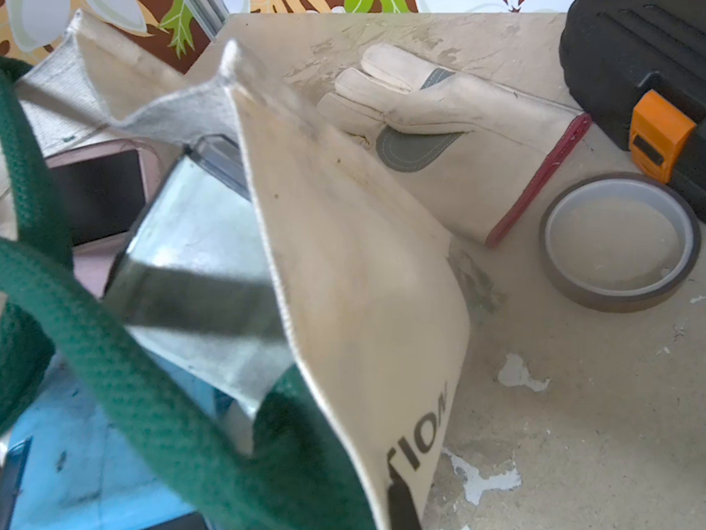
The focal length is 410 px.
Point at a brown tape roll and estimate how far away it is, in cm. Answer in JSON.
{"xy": [630, 187], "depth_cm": 28.1}
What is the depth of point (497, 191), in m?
0.32
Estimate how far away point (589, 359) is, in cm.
25.5
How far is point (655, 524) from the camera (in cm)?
21.1
